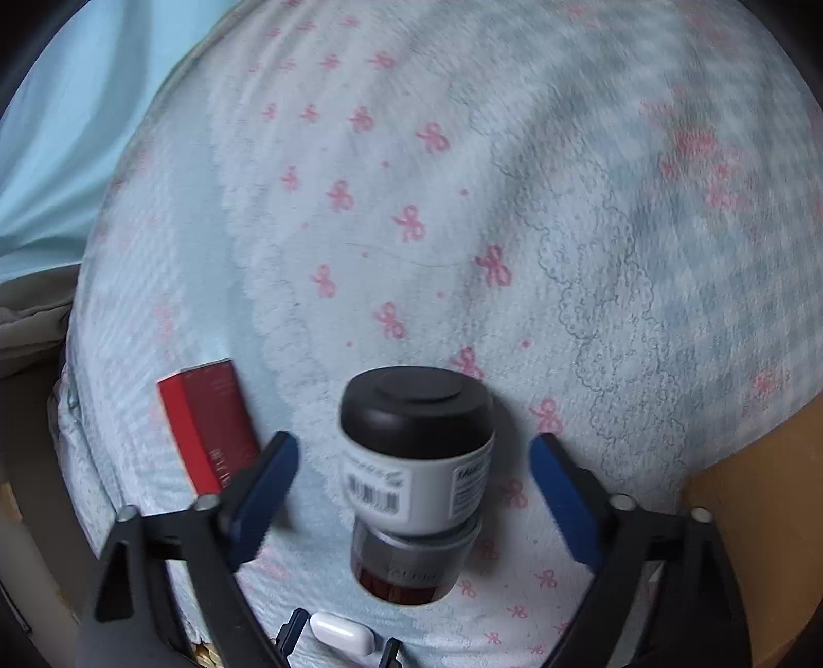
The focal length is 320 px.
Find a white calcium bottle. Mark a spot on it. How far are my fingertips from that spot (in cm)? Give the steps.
Where the fingertips would meet: pixel (414, 439), depth ~ 12.9 cm
White calcium bottle: pixel (418, 427), depth ~ 8.4 cm
Ahead = object depth - fingertip depth = 8.4 - 12.9 = -4.5 cm
Right of the fingertips ~ 0.1 cm
Down from the fingertips ~ -1.6 cm
Distance = sqrt(ahead**2 + right**2 + down**2) = sqrt((-4.5)**2 + 0.1**2 + (-1.6)**2) = 4.8 cm
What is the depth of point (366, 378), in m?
0.105
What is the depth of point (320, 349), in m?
0.145
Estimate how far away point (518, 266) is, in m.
0.107
